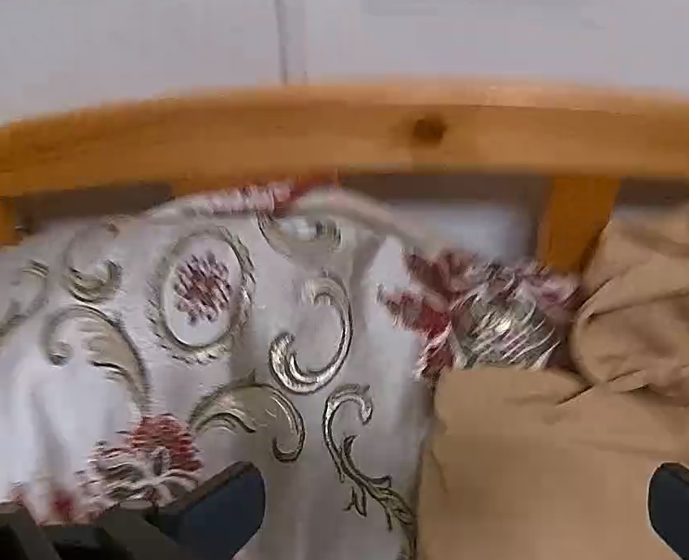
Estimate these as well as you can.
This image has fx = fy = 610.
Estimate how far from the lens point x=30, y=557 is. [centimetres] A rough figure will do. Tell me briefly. 7 centimetres from the camera.
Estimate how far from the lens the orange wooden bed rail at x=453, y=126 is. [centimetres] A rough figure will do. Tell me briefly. The orange wooden bed rail at x=453, y=126 sits about 36 centimetres away.
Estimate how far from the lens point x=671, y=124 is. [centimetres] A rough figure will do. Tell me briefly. Roughly 34 centimetres.
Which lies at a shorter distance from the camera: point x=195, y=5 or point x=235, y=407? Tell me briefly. That's point x=235, y=407.
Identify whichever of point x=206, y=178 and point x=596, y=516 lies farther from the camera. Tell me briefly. That would be point x=206, y=178.
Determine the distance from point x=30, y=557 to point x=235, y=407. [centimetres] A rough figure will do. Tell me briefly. roughly 26 centimetres
